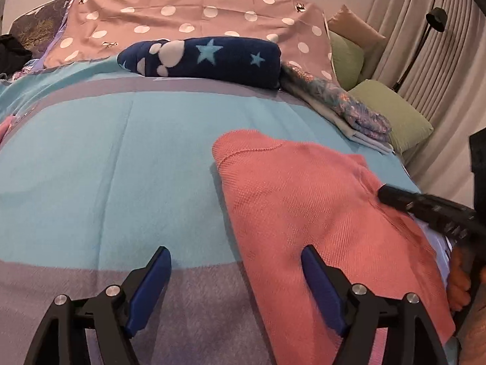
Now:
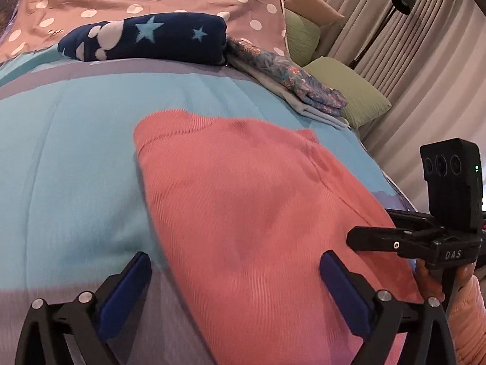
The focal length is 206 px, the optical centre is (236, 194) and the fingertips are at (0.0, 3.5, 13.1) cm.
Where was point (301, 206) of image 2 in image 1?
[353, 226]
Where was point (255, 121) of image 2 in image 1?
[316, 145]
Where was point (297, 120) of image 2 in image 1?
[346, 145]
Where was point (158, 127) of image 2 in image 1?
[237, 144]
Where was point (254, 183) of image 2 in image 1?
[317, 199]
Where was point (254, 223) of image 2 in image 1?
[315, 232]
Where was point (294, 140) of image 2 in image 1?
[347, 164]
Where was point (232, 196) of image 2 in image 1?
[299, 208]
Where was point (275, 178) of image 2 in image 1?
[332, 196]
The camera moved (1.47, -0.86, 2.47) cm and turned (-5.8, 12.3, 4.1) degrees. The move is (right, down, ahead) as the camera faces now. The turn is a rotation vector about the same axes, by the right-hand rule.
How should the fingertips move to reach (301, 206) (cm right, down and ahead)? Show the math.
Match in image 1: (353, 226)
Lens distortion: too large to triangulate
Depth ≈ 13.8 cm
Right of the camera = (x - centre x) × depth / focal length = (301 - 236) × 13.8 / 206 = 4.4 cm
Down from the camera = (y - centre y) × depth / focal length = (206 - 194) × 13.8 / 206 = 0.8 cm
Offset = (right, down, depth) - fingertips = (4.4, 0.8, 13.8) - (0.0, 3.5, 13.1) = (4.4, -2.7, 0.7) cm
If I closed now, would that point be between the fingertips? no
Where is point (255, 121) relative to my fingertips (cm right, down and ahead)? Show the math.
Match in image 1: (316, 145)
Lens distortion: too large to triangulate
Depth ≈ 16.5 cm
Right of the camera ≈ 1.6 cm
Down from the camera ≈ -6.2 cm
Offset = (right, down, depth) - fingertips = (1.6, -6.2, 16.5) - (0.0, 3.5, 13.1) = (1.6, -9.7, 3.4) cm
If I closed now, would that point be between the fingertips? no
